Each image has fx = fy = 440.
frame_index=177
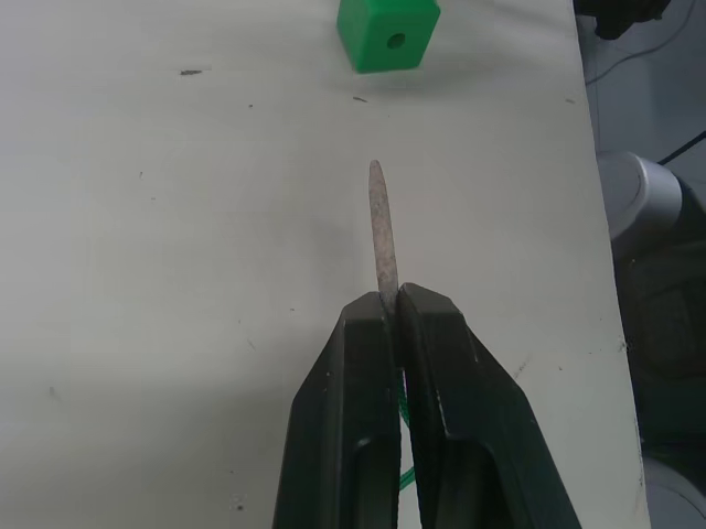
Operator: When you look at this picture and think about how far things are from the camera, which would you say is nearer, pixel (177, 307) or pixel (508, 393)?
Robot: pixel (508, 393)
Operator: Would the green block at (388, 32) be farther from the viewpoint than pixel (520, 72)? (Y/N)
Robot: N
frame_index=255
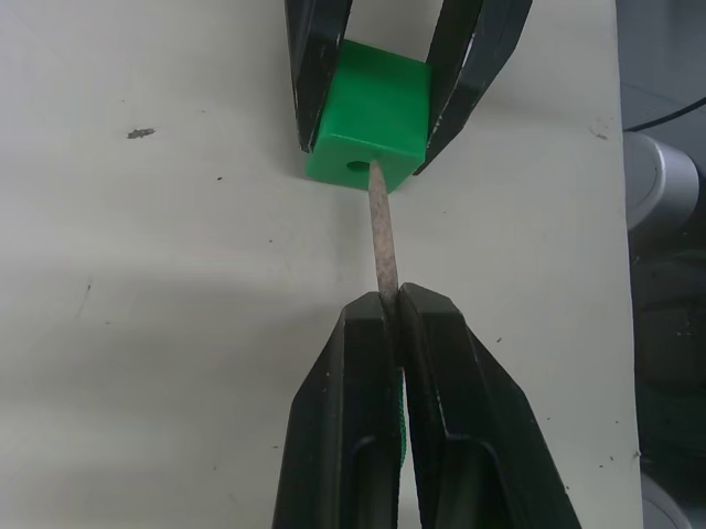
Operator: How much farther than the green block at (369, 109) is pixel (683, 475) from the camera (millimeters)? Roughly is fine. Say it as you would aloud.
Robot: one hundred forty-nine millimetres
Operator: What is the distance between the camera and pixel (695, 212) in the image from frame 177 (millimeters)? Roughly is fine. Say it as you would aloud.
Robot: three hundred fifteen millimetres
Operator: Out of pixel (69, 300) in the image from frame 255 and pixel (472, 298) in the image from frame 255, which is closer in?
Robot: pixel (69, 300) in the image from frame 255
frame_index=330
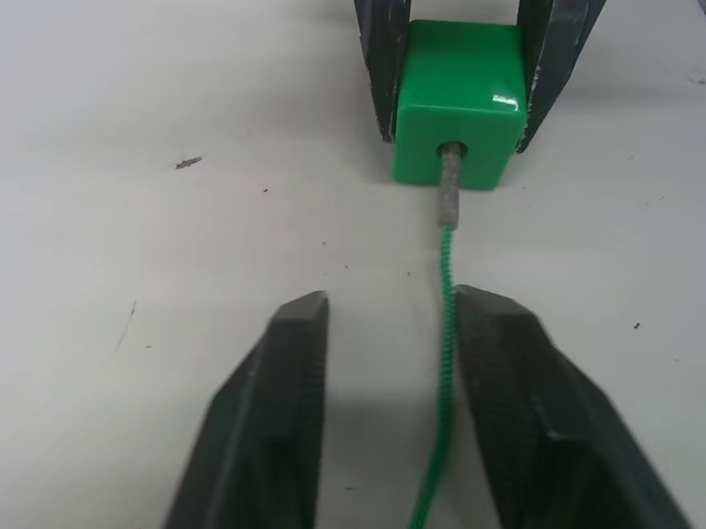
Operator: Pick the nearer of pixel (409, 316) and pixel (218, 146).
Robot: pixel (409, 316)
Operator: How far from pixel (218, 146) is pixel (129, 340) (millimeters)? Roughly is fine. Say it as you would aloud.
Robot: fifty-nine millimetres
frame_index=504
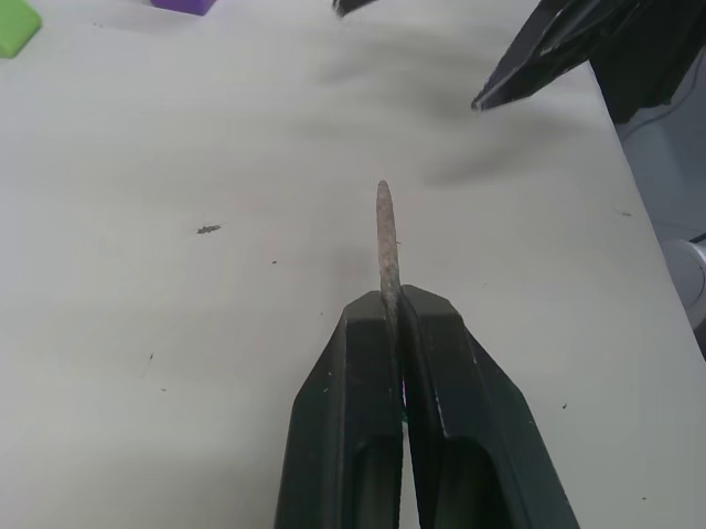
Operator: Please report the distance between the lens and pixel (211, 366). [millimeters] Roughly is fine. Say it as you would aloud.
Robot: one hundred fifteen millimetres
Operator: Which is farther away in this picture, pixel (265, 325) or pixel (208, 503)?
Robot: pixel (265, 325)
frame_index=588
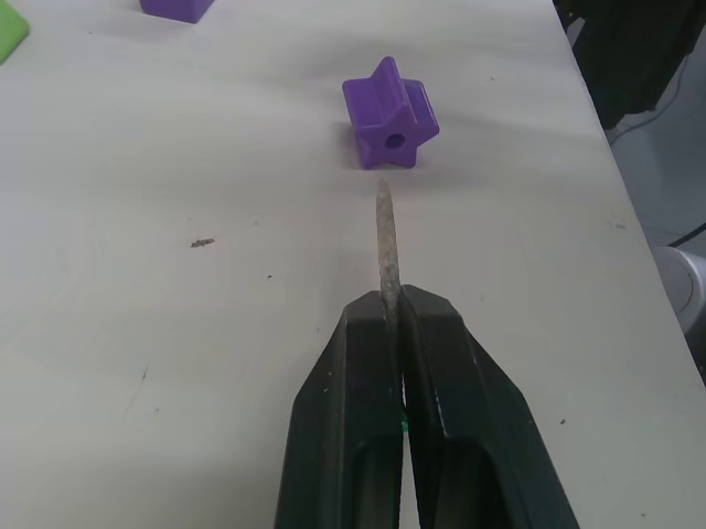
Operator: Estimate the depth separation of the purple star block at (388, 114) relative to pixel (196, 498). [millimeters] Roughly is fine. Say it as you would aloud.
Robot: fifty-five millimetres
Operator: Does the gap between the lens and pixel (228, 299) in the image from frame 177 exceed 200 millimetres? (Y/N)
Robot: N
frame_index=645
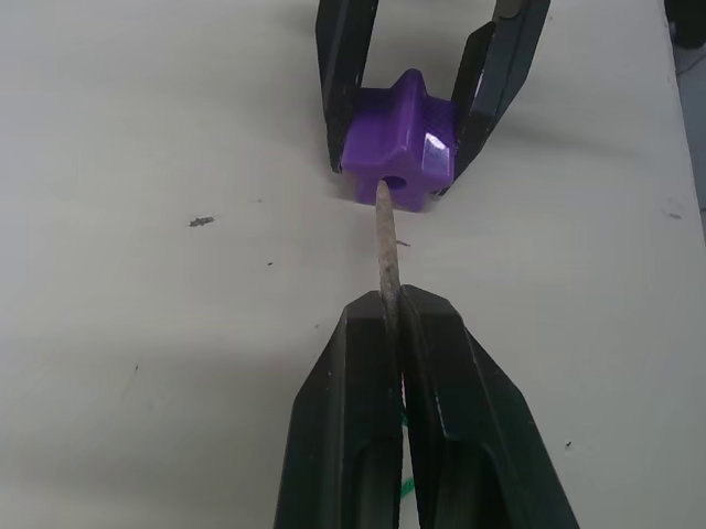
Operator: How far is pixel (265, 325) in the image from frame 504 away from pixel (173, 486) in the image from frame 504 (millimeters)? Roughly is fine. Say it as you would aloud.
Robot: forty-five millimetres
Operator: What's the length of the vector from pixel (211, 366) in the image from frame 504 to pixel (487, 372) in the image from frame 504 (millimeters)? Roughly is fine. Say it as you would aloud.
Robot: seventy-six millimetres
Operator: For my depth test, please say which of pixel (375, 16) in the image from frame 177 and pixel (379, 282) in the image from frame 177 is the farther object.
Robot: pixel (375, 16) in the image from frame 177
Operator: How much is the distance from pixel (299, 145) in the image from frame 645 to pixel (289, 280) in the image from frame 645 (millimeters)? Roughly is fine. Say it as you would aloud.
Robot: forty-nine millimetres
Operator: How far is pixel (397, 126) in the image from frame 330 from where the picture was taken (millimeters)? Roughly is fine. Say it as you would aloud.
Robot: ninety-eight millimetres
